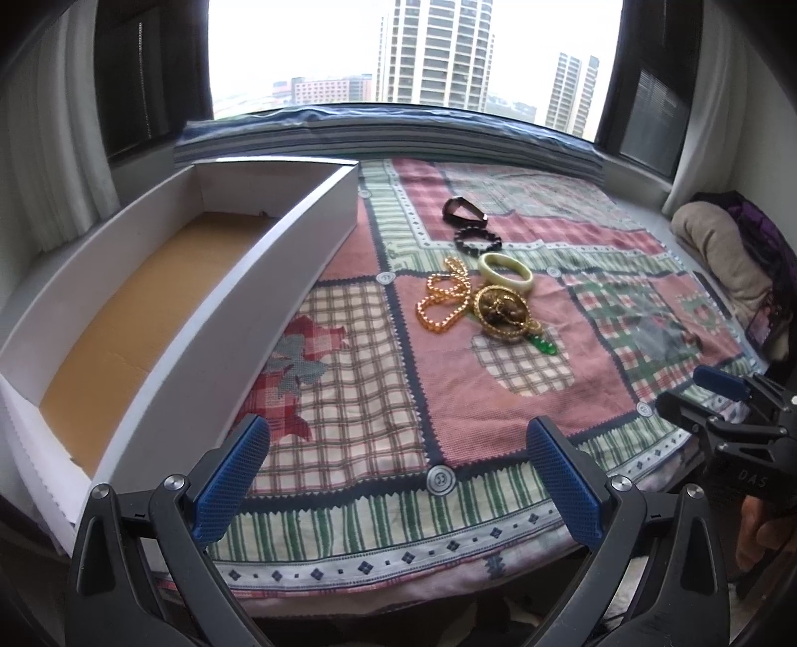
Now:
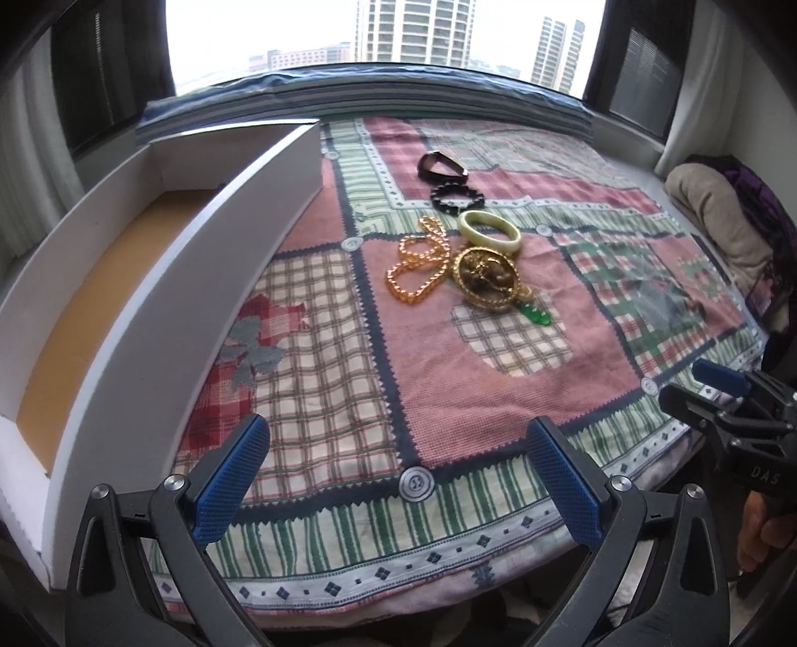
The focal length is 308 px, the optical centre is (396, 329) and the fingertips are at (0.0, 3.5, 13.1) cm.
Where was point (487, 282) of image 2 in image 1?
[503, 316]
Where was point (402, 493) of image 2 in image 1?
[429, 488]
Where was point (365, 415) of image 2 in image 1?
[399, 421]
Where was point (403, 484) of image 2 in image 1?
[429, 479]
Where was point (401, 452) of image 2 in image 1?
[429, 452]
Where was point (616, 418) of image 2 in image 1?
[612, 435]
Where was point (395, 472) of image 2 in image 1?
[423, 468]
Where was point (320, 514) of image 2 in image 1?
[358, 501]
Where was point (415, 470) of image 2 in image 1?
[440, 468]
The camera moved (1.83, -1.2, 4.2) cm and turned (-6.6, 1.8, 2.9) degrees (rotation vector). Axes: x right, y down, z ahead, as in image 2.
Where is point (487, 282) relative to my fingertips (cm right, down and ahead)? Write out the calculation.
Same point in image 1: (503, 316)
Lens distortion: small
Corrected for the turn = (503, 316) rotated by (6.6, -1.8, -2.9) degrees = (492, 275)
Parallax in y = 275 - 282 = -7 px, too small to triangulate
Depth by eye ≈ 28.0 cm
Right of the camera ≈ 8.6 cm
Down from the camera ≈ -4.4 cm
From the fingertips = (right, down, depth) - fingertips = (8.6, -4.4, 28.0) - (0.0, 3.5, 13.1) = (8.6, -7.9, 14.9) cm
Would closing now pinch that exact spot? no
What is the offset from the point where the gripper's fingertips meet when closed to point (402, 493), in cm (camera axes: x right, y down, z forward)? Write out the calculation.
Same point in image 1: (429, 488)
Lens distortion: large, but it has little effect on this depth
Corrected for the turn = (429, 488) rotated by (6.6, -1.8, -2.9) degrees = (425, 444)
Parallax in y = 444 - 493 = -49 px
Pixels from centre = 444 - 329 = 115 px
Depth = (focal length · move down - pixels from centre · move ahead) / parallax = (308 · (-1.2) - 115 · 4.2) / (-49) = (-369.6 - 483) / (-49) = -852.6 / (-49) = 17.4 cm
Right of the camera ≈ 0.4 cm
Down from the camera ≈ 10.4 cm
From the fingertips = (right, down, depth) - fingertips = (0.4, 10.4, 17.4) - (0.0, 3.5, 13.1) = (0.4, 6.9, 4.3) cm
Would closing now pinch that exact spot? no
